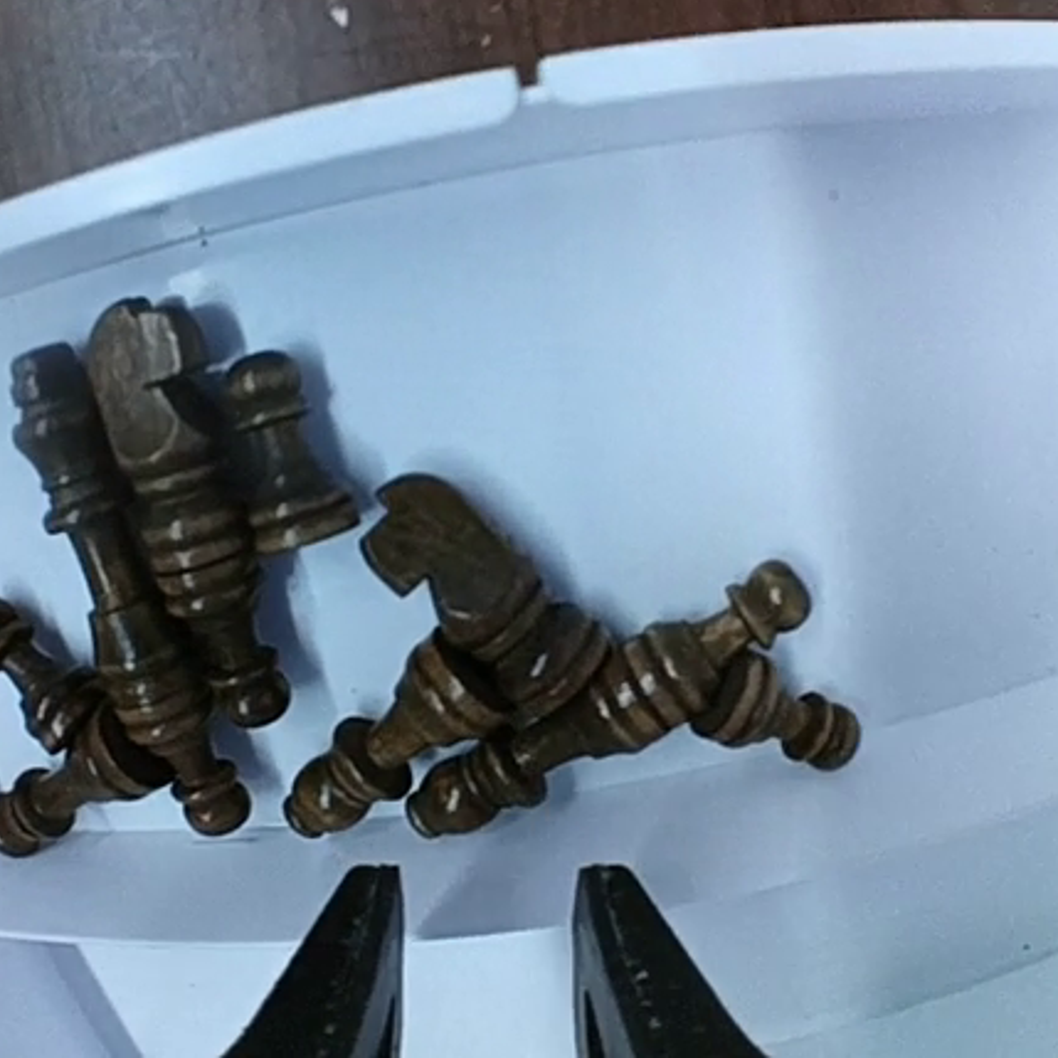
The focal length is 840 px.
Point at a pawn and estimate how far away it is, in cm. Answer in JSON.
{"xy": [299, 509], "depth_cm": 11.0}
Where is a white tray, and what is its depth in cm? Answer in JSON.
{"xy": [859, 304], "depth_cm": 11.4}
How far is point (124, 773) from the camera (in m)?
0.116
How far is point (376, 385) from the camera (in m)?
0.119
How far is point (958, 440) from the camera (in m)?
0.116
